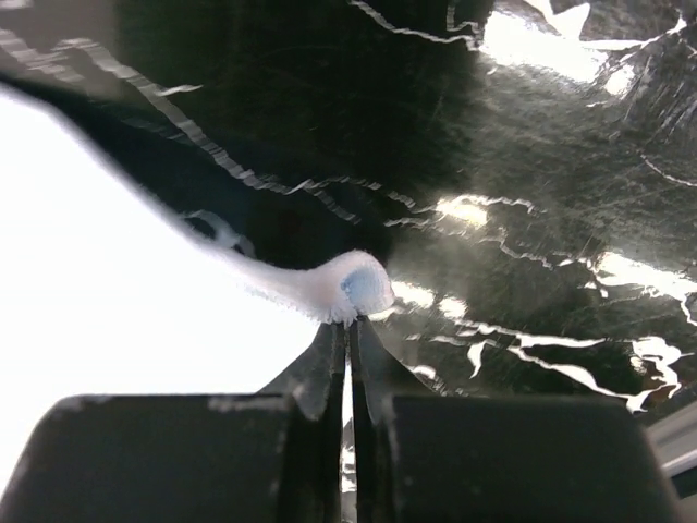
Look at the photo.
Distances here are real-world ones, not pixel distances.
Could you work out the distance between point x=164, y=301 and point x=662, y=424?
I'd say 22cm.
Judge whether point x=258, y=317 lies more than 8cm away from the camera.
yes
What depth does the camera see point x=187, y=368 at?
19cm from the camera.
